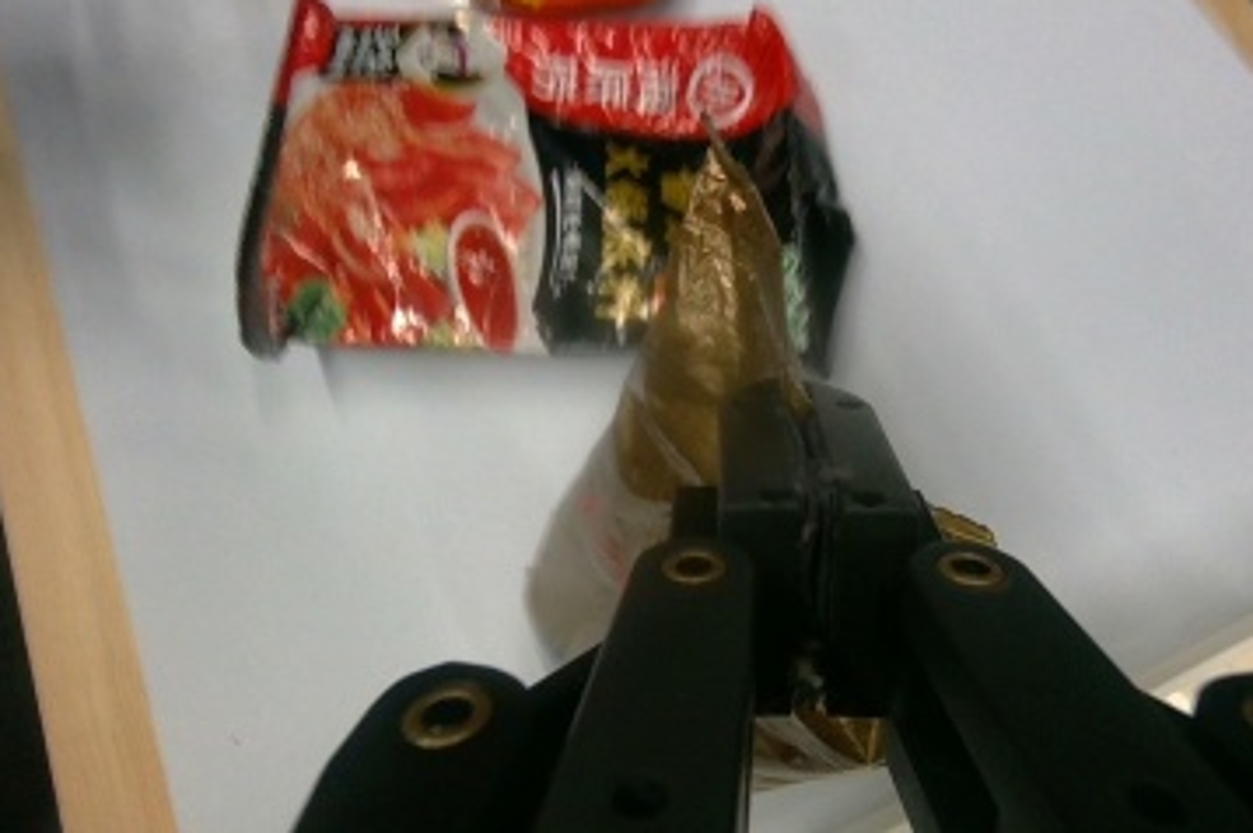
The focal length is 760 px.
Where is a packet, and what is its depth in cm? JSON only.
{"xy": [484, 145], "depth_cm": 27.8}
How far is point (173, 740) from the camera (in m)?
0.246
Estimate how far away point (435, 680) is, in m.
0.061
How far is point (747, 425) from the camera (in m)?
0.095
